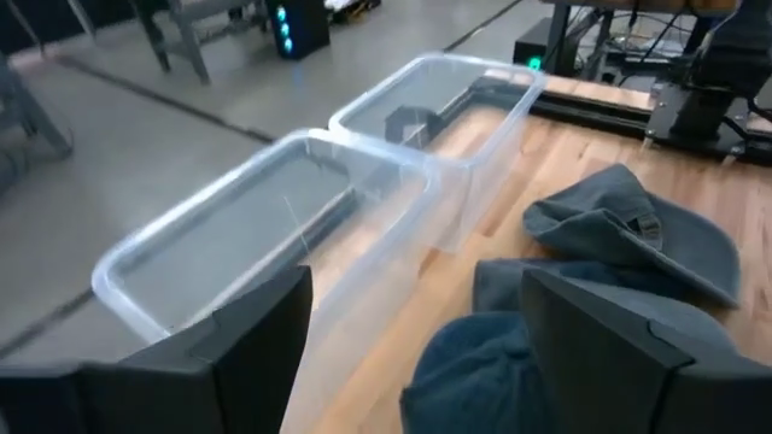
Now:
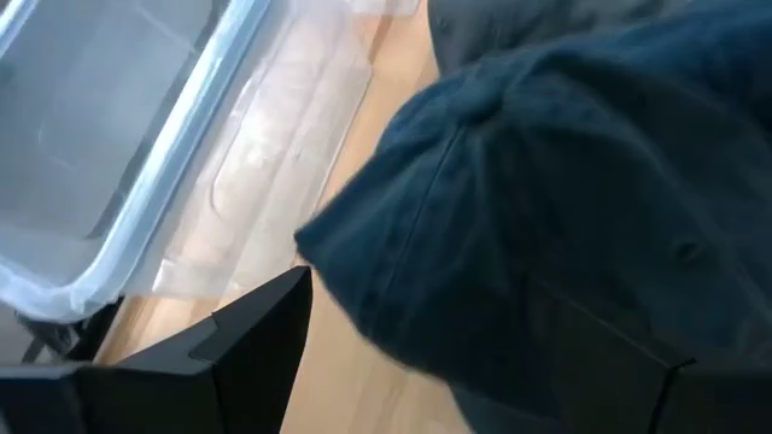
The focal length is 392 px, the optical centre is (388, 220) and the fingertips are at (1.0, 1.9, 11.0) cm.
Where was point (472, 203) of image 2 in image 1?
[509, 398]
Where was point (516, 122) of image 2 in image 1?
[540, 366]
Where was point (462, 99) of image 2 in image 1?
[513, 344]
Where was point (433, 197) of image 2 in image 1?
[491, 390]
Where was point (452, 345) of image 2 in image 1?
out of view
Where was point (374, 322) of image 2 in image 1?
out of view
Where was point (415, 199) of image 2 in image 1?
[482, 388]
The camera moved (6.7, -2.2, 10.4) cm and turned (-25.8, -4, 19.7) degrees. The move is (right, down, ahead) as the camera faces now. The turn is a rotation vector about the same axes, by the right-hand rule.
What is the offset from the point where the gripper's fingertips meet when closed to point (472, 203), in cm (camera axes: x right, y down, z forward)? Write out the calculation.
Match in image 1: (509, 398)
Lens distortion: small
With the camera's turn undone = (509, 398) rotated by (25.8, 4, -19.7) degrees = (552, 163)
Disparity in x = 552 - 472 = 80 px
Pixels from centre = 552 - 388 = 164 px
Depth = (focal length · move right - pixels from centre · move ahead) / disparity = (392 · 6.7 - 164 · 10.4) / 80 = (2626.4 - 1705.6) / 80 = 920.8 / 80 = 11.5 cm
Right of the camera = (x - centre x) · depth / focal length = (472 - 388) · 11.5 / 392 = 2.5 cm
Down from the camera = (y - centre y) · depth / focal length = (203 - 220) · 11.5 / 392 = -0.5 cm
Offset = (right, down, depth) - fingertips = (2.5, -0.5, 11.5) - (1.0, 1.9, 11.0) = (1.5, -2.4, 0.5) cm
Between the fingers? no
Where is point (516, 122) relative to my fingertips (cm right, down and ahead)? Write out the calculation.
Match in image 1: (540, 366)
Lens distortion: small
With the camera's turn undone = (540, 366) rotated by (25.8, 4, -19.7) degrees = (577, 124)
Disparity in x = 577 - 516 = 61 px
Pixels from centre = 577 - 388 = 189 px
Depth = (focal length · move right - pixels from centre · move ahead) / disparity = (392 · 6.7 - 189 · 10.4) / 61 = (2626.4 - 1965.6) / 61 = 660.8 / 61 = 10.8 cm
Right of the camera = (x - centre x) · depth / focal length = (516 - 388) · 10.8 / 392 = 3.5 cm
Down from the camera = (y - centre y) · depth / focal length = (122 - 220) · 10.8 / 392 = -2.7 cm
Offset = (right, down, depth) - fingertips = (3.5, -2.7, 10.8) - (1.0, 1.9, 11.0) = (2.5, -4.6, -0.2) cm
Between the fingers? no
